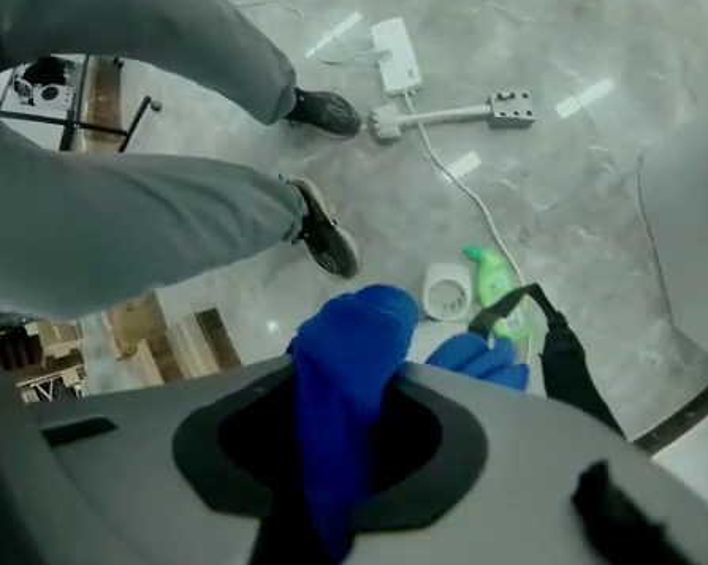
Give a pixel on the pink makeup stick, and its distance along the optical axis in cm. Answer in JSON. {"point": null, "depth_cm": null}
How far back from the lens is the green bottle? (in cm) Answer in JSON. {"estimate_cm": 47.1}
